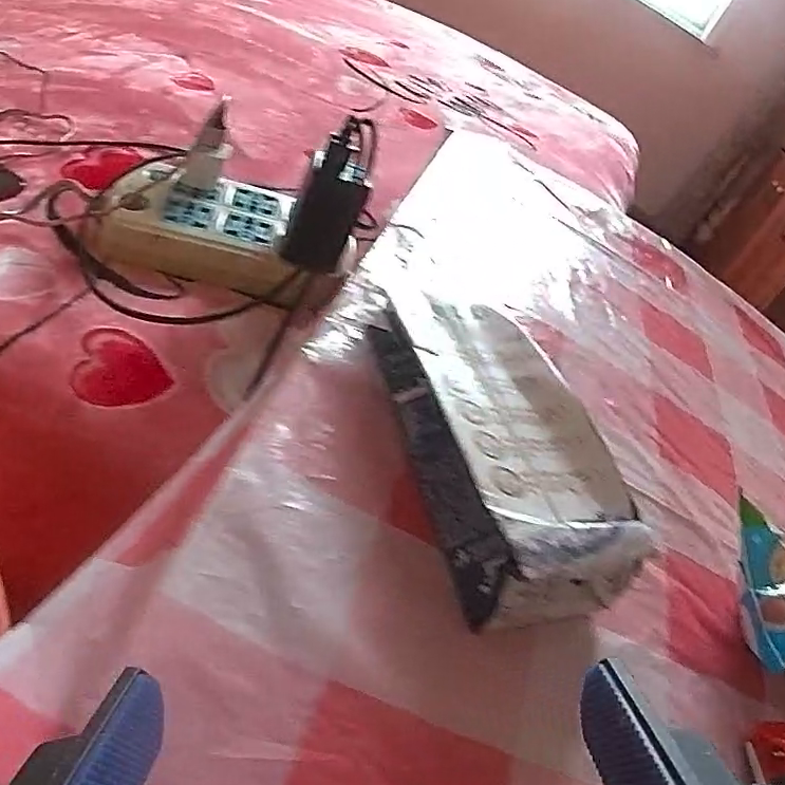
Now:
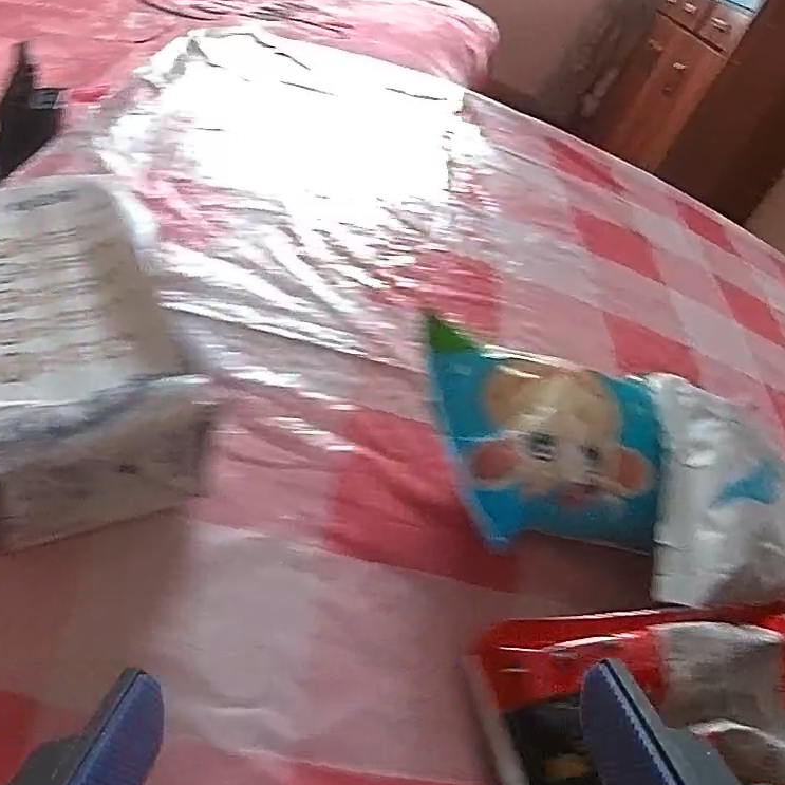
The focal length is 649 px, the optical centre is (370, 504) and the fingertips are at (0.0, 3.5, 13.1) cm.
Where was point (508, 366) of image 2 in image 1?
[783, 541]
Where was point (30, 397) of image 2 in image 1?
[533, 514]
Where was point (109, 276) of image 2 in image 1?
[548, 413]
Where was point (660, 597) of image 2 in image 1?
out of view
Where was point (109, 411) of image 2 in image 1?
[600, 541]
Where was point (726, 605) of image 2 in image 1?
out of view
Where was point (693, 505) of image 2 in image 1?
out of view
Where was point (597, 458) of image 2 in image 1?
out of view
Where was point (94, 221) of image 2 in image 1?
[513, 352]
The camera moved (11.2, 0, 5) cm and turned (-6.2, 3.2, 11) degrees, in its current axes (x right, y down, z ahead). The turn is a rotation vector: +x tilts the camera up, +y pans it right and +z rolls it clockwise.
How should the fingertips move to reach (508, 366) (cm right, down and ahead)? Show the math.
In image 1: (783, 541)
Lens distortion: too large to triangulate
Depth ≈ 18.2 cm
Right of the camera ≈ 4.0 cm
Down from the camera ≈ -4.0 cm
Offset = (right, down, depth) - fingertips = (4.0, -4.0, 18.2) - (0.0, 3.5, 13.1) = (4.0, -7.5, 5.1) cm
Is that point where the fingertips would close? no
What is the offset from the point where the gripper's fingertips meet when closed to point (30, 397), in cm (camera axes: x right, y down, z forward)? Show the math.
In image 1: (533, 514)
Lens distortion: too large to triangulate
Depth ≈ 13.2 cm
Right of the camera ≈ -7.8 cm
Down from the camera ≈ -2.4 cm
Offset = (right, down, depth) - fingertips = (-7.8, -2.4, 13.2) - (0.0, 3.5, 13.1) = (-7.8, -5.9, 0.1) cm
Is that point where the fingertips would close? no
